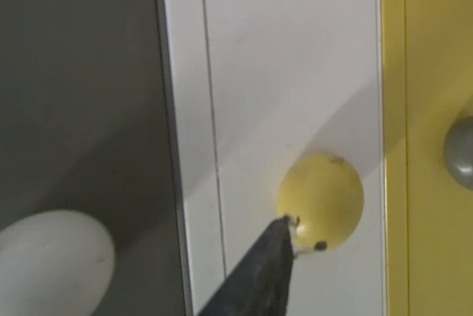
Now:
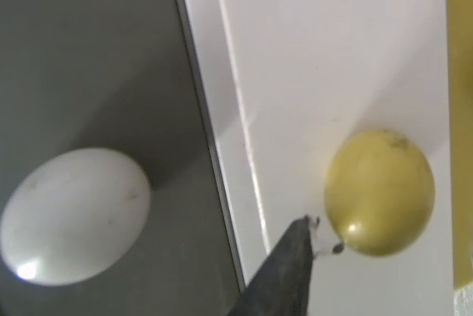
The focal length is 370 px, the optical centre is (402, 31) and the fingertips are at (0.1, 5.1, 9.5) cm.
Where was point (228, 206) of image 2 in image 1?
[188, 271]
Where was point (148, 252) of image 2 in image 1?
out of view
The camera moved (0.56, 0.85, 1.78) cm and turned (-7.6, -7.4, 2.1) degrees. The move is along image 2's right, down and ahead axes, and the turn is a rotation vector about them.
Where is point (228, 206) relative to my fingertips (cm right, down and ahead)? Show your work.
Same point in image 1: (188, 271)
Lens distortion: small
Without the rotation = (188, 271) rotated by (7.6, 7.4, -2.1) degrees = (267, 201)
Disparity in x = 267 - 228 = 39 px
Pixels from centre = 267 - 402 = -135 px
Depth = (focal length * move right - pixels from centre * move ahead) / disparity = (370 * 0.56 - (-135) * 1.78) / 39 = (207.2 - (-240.3)) / 39 = 447.5 / 39 = 11.5 cm
Right of the camera ~ -5.4 cm
Down from the camera ~ 5.1 cm
From the fingertips = (right, down, depth) - fingertips = (-5.4, 5.1, 11.5) - (0.1, 5.1, 9.5) = (-5.5, 0.0, 2.0) cm
Would closing now pinch that exact spot? no
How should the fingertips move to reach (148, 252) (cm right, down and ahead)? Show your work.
Same point in image 1: out of view, so can't triangulate
Depth ~ 11.3 cm
Right of the camera ~ -7.7 cm
Down from the camera ~ 6.3 cm
From the fingertips = (right, down, depth) - fingertips = (-7.7, 6.3, 11.3) - (0.1, 5.1, 9.5) = (-7.8, 1.2, 1.8) cm
Would closing now pinch that exact spot? no
